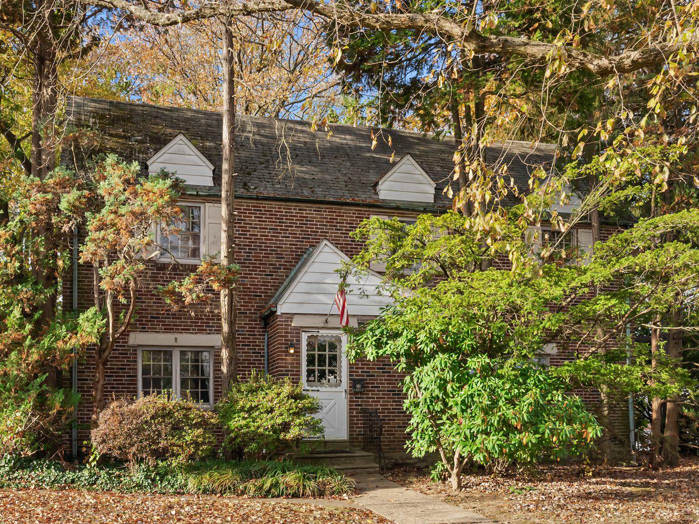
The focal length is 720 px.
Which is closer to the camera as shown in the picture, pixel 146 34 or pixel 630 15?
pixel 146 34

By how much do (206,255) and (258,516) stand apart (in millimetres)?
6665

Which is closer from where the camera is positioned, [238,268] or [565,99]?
[238,268]

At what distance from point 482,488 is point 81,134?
9.98 metres

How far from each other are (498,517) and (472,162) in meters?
5.90

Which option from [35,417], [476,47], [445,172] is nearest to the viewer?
[476,47]

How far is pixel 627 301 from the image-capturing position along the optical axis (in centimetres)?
1307

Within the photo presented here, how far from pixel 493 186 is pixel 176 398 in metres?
9.11

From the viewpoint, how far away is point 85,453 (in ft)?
44.5

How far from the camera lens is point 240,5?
6.49 m

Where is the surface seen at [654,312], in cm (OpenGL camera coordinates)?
(583, -98, -1398)

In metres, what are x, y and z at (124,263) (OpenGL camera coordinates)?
(-3.76, -0.02, -11.99)

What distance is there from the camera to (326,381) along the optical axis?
1504 cm

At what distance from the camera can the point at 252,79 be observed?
2287cm

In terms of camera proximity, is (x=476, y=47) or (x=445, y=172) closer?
(x=476, y=47)

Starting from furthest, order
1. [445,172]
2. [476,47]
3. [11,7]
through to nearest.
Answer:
[445,172], [11,7], [476,47]

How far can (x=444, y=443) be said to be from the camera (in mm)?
11950

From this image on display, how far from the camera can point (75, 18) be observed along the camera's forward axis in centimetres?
684

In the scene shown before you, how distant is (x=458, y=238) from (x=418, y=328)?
1.59m

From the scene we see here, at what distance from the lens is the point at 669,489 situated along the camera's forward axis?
12.9m

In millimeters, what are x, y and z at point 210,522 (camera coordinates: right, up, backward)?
(-1759, -3282, -8997)

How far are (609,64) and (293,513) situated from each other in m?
6.98

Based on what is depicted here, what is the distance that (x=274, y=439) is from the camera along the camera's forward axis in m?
12.1
